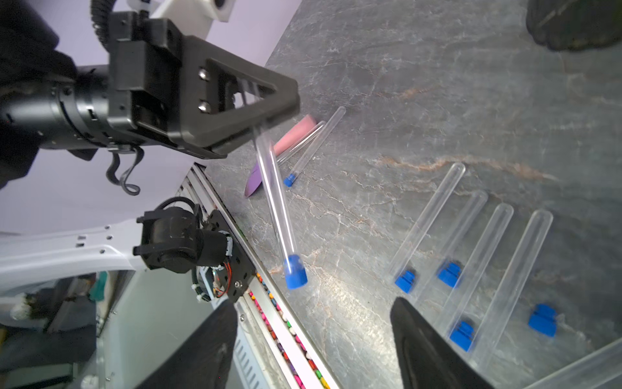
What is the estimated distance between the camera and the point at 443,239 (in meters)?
0.241

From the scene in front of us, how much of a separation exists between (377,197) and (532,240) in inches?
6.05

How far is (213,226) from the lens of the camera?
0.472 metres

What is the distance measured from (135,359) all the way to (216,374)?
649 mm

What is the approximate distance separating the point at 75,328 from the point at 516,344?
144.0 cm

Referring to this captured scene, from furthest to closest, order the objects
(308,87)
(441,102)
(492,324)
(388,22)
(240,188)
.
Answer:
(240,188) → (308,87) → (388,22) → (441,102) → (492,324)

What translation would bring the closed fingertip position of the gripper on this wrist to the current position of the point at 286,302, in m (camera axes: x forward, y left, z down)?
(0.240, 0.041, 0.112)

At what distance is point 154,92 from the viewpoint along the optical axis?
4.58 inches

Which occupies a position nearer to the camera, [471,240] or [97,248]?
[471,240]

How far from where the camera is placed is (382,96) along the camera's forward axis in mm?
340

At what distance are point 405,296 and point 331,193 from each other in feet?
0.529

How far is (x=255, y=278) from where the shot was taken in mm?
382

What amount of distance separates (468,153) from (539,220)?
87mm

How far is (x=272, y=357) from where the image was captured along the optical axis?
1.041 ft

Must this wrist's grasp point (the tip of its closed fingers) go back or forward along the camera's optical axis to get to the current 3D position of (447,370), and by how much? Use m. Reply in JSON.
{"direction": "back", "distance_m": 0.038}

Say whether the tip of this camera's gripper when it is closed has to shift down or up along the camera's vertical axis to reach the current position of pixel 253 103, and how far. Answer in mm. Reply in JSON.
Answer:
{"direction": "up", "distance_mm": 101}

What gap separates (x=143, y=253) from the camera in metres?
0.305

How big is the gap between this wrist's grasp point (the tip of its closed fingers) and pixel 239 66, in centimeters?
13.8

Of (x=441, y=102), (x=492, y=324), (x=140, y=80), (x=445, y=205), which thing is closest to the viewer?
(x=140, y=80)

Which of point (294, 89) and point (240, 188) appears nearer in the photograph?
point (294, 89)

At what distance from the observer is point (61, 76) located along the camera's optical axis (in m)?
0.135

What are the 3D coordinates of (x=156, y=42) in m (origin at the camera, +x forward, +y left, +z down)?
(0.117, 0.084, -0.073)

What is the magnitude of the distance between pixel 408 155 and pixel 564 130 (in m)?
0.142

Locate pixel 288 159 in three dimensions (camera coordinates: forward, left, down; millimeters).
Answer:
(418, 46, -52)

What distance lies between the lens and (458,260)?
22.9 centimetres

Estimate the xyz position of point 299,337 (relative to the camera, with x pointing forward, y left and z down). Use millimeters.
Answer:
(306, 18, 195)

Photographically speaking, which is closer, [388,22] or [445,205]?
[445,205]
